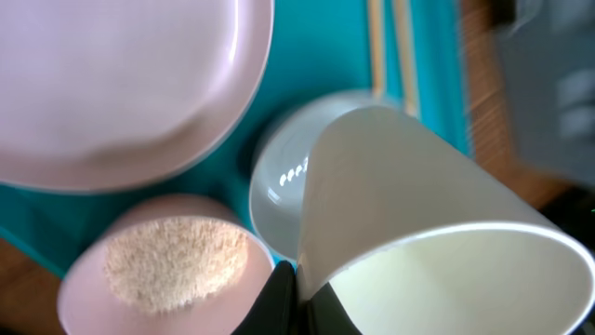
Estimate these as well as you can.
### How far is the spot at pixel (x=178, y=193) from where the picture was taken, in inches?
Somewhere near 8 inches.

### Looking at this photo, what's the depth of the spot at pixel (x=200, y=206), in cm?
Its depth is about 19 centimetres.

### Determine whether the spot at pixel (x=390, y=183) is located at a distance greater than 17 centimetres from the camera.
nope

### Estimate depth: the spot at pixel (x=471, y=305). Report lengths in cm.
It's about 11 centimetres away.

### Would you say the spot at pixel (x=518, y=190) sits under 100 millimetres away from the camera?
nope

